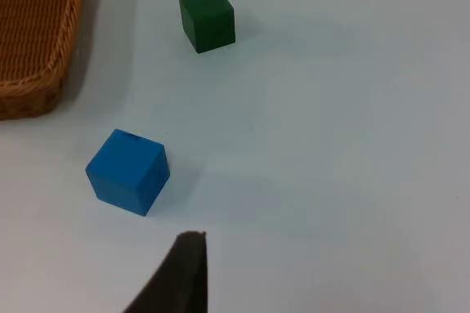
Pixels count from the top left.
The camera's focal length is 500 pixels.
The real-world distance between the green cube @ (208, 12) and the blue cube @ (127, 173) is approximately nine inches.
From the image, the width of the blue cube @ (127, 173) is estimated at three inches.
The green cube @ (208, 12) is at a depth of twenty-one inches.
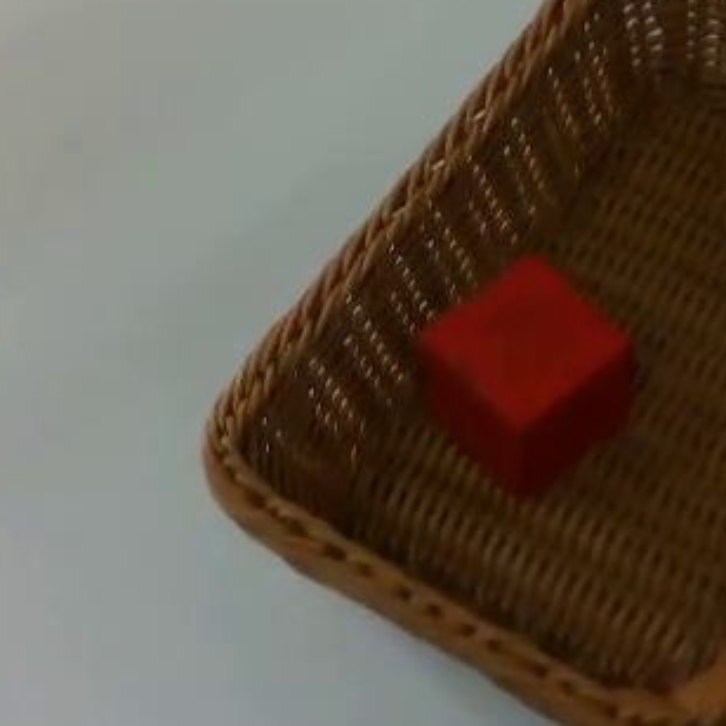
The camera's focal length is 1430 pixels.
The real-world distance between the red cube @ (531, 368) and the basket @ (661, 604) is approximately three inches.
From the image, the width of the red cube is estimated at three inches.
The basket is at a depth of eighteen inches.
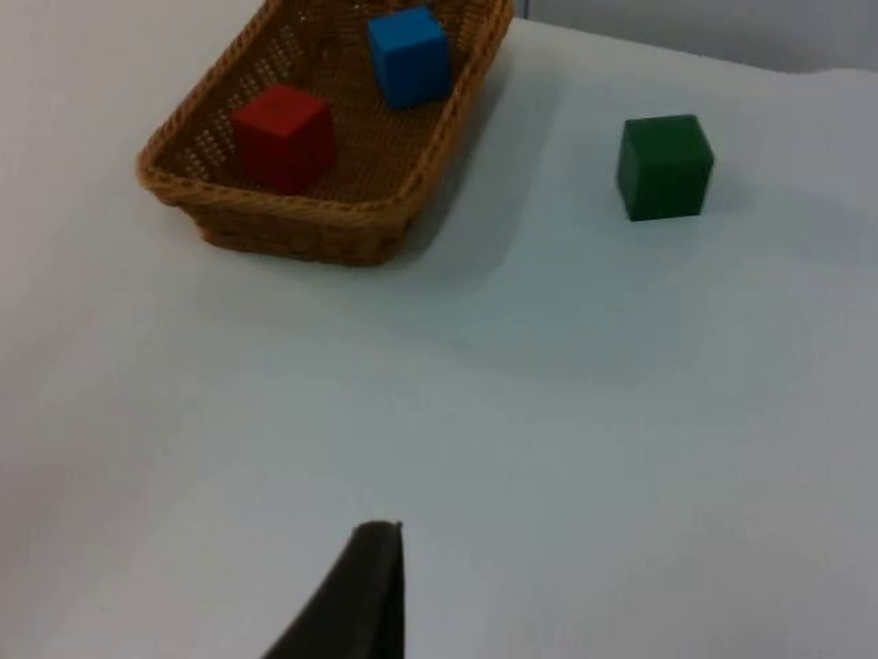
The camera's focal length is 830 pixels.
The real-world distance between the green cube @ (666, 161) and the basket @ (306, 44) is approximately thirteen inches.
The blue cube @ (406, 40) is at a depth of twenty-five inches.
